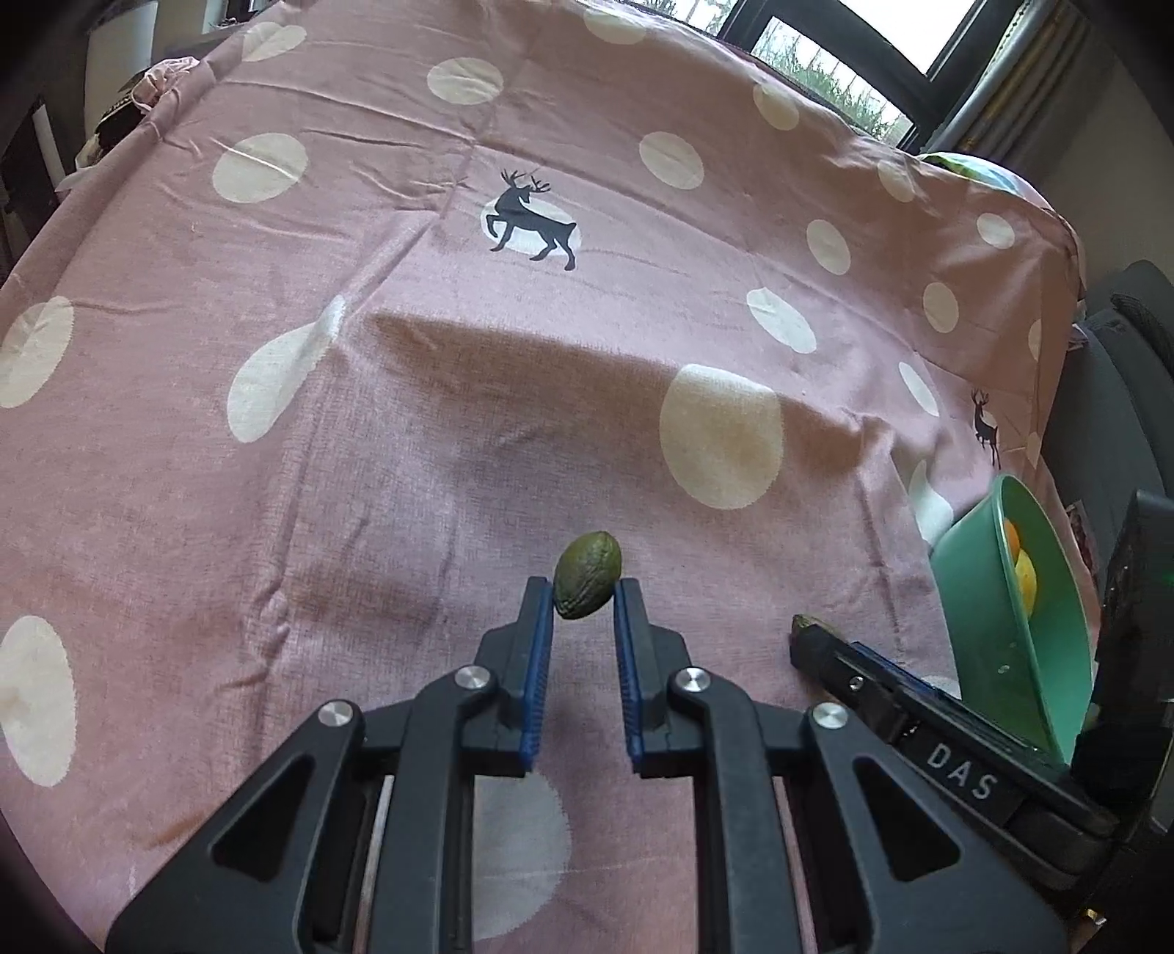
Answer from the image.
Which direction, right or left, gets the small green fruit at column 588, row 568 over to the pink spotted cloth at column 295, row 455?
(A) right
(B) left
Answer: (B)
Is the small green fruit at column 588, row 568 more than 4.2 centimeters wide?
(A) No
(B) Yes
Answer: (A)
